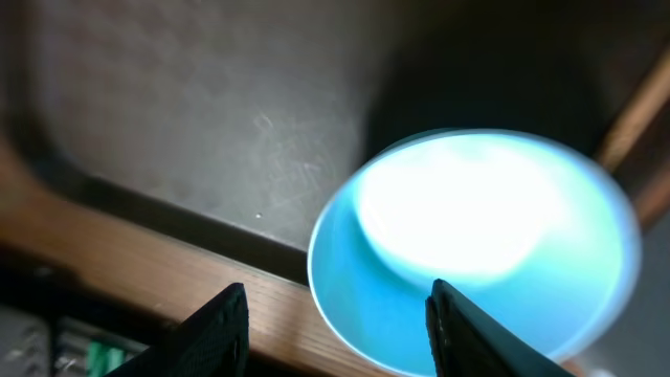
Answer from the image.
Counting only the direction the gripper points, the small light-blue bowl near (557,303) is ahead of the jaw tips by 44 millimeters.
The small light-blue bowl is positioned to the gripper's right.
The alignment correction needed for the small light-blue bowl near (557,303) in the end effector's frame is 100 millimeters right and 38 millimeters down.
